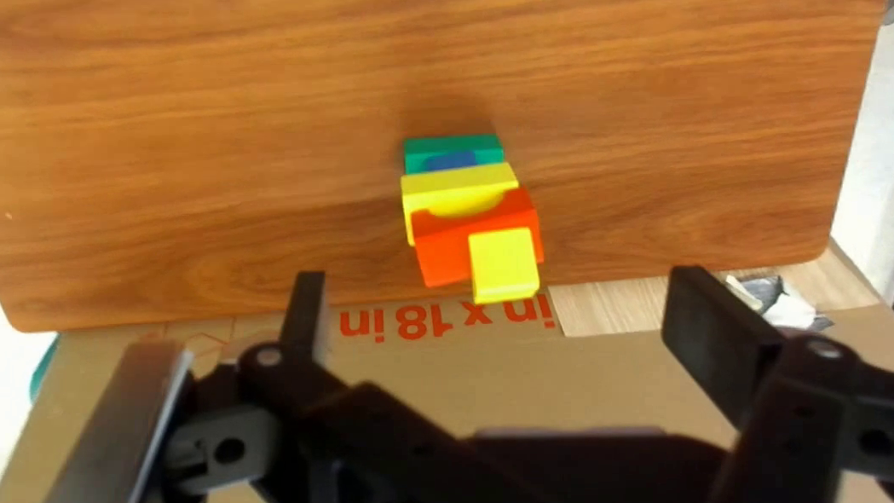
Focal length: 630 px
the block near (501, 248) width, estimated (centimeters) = 3
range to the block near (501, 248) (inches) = 12
